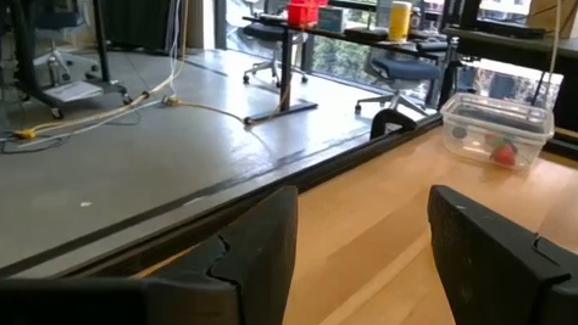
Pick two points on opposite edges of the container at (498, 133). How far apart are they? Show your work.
Physical size: about 14.9 cm
Edges: (442, 119), (545, 142)
Apparent size = sqrt((545 - 442)^2 + (142 - 119)^2) = 106 px
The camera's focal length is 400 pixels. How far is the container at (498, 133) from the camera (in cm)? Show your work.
Depth = focal length * physical size / apparent size = 400 * 14.9 / 106 = 56.2 cm
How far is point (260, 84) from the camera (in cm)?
398.3
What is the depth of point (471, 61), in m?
1.26
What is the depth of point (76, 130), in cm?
258.9
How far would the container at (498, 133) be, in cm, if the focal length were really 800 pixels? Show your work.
Depth = focal length * physical size / apparent size = 800 * 14.9 / 106 = 112.5 cm
